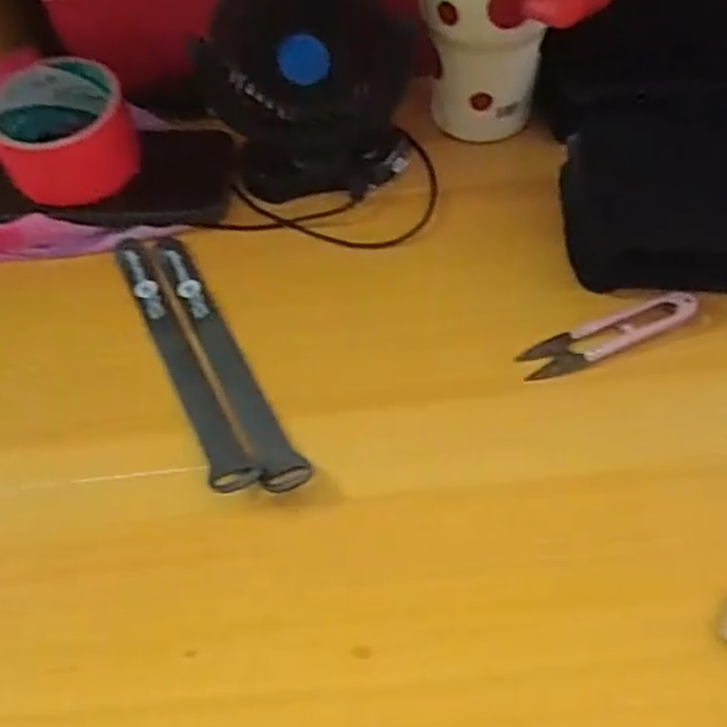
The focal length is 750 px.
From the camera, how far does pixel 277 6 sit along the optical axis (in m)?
0.423

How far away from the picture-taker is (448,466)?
0.392 m

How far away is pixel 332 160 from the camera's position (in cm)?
48.6

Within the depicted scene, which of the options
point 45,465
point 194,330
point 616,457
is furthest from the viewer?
point 45,465

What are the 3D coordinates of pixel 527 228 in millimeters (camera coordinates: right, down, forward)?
(101, -83, 459)

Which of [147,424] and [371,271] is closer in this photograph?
[371,271]

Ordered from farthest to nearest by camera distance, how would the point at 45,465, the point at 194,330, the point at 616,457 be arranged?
the point at 45,465
the point at 194,330
the point at 616,457

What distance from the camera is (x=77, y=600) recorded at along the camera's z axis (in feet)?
1.202

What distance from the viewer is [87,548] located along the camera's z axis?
376 mm

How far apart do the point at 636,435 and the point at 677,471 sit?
0.026 metres

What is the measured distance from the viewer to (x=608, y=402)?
39.3 centimetres

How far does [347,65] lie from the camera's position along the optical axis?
45.5 centimetres

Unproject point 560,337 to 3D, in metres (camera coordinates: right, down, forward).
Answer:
(0.111, -0.014, 0.421)

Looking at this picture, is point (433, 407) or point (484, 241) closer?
point (433, 407)

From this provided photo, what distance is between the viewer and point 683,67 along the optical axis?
52.2 centimetres

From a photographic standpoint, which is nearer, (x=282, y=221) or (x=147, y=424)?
(x=282, y=221)

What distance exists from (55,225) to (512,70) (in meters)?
0.303

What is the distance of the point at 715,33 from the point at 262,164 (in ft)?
1.049

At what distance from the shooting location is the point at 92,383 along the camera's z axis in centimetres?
52.2

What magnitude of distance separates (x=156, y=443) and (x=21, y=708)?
227 mm

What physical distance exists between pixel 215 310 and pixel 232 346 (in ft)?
0.097

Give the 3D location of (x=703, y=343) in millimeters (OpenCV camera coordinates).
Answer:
(184, -11, 407)

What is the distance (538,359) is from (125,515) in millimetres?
234
